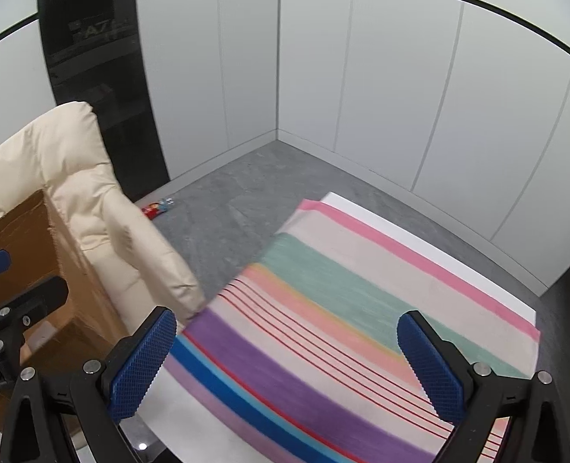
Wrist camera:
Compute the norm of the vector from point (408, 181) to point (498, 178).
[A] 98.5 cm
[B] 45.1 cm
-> [B] 45.1 cm
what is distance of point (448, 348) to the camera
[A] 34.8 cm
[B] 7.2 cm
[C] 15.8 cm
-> [B] 7.2 cm
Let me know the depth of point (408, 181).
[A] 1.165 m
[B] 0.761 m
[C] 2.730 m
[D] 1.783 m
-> [A] 1.165 m
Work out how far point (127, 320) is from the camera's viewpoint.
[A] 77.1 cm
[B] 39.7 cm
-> [B] 39.7 cm
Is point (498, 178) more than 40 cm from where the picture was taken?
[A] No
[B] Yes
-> [B] Yes
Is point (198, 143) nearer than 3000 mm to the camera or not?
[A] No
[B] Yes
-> [B] Yes
